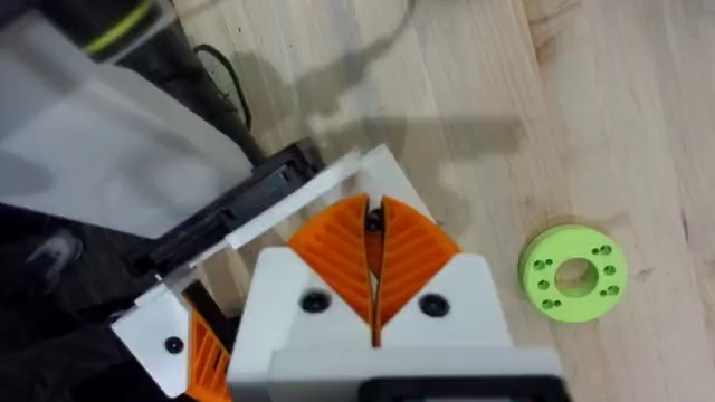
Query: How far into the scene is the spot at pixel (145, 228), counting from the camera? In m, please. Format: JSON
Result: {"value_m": 0.166}
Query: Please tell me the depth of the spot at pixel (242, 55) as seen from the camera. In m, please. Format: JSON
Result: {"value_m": 0.359}
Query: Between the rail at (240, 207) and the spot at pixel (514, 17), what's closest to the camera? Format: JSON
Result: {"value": "rail at (240, 207)"}
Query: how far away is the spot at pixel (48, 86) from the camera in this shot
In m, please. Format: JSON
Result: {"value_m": 0.108}
